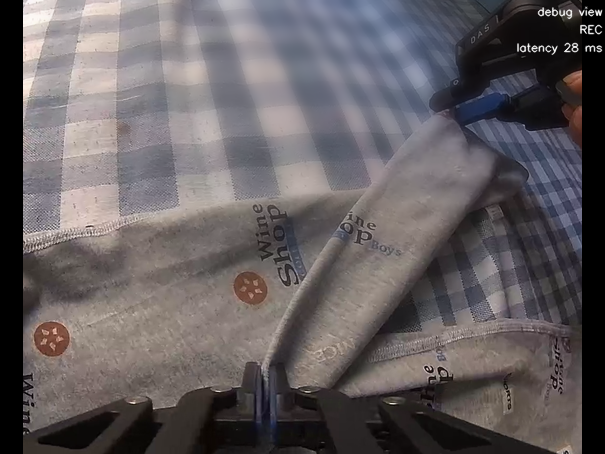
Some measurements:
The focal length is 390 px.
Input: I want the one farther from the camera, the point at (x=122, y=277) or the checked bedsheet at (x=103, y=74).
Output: The checked bedsheet at (x=103, y=74)
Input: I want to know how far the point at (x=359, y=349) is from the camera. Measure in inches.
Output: Around 6.8 in
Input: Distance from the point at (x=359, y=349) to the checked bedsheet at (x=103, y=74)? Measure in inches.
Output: Around 9.3 in
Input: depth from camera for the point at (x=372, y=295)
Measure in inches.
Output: Around 7.4 in
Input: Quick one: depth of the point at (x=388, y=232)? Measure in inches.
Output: Around 8.2 in
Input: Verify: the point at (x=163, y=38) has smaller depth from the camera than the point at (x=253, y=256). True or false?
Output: False
